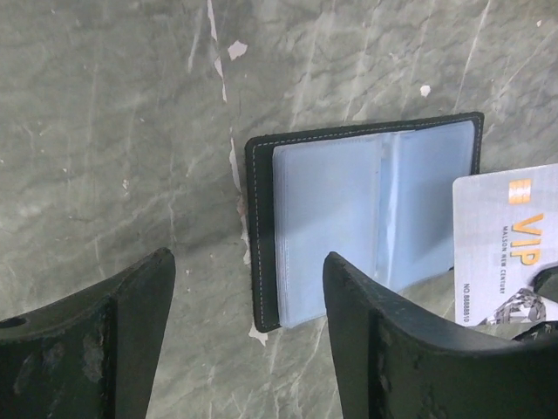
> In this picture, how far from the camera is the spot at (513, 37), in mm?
About 232 mm.
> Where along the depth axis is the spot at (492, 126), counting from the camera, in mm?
That's 246 mm.
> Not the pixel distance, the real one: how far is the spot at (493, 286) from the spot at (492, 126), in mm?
Approximately 114 mm.
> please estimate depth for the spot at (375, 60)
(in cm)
Around 19.2 cm.
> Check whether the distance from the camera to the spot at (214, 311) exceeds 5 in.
yep
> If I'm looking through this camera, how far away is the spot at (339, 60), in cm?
I'd estimate 18.3 cm.
